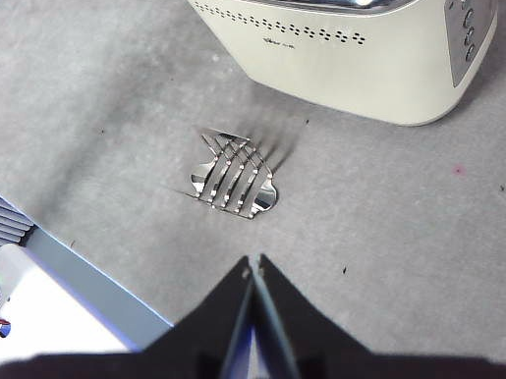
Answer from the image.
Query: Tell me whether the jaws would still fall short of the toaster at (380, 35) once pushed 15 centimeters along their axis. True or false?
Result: True
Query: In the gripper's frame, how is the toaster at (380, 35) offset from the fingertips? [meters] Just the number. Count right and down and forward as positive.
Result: (+0.084, -0.055, +0.208)
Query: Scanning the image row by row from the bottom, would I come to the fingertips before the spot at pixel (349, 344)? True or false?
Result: False
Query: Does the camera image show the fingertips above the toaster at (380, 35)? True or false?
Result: False
